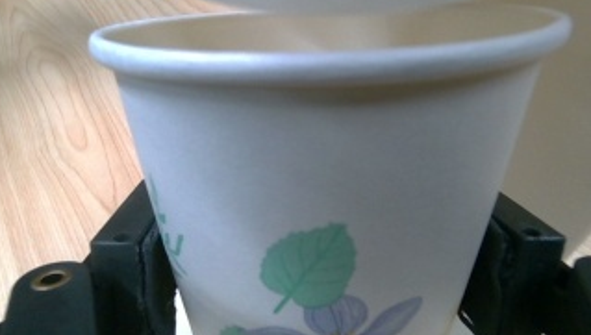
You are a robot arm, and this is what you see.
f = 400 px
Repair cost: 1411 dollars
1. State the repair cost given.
1411 dollars
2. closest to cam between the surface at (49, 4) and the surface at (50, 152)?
The surface at (50, 152)
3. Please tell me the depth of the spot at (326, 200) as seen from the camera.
4.8 centimetres
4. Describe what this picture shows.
A close-up view shows a white paper cup with a green leaf and purple petal design between black gripper fingers, with a wood-grain surface behind it.
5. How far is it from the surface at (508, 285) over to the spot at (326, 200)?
4.5 centimetres
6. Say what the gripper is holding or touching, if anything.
The gripper is holding a white paper cup printed with leaves and petals.
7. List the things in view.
A printed paper cup, black gripper fingers, a wood-grain surface and part of a pale object at the top edge are in view.
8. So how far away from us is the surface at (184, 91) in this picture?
4.3 centimetres
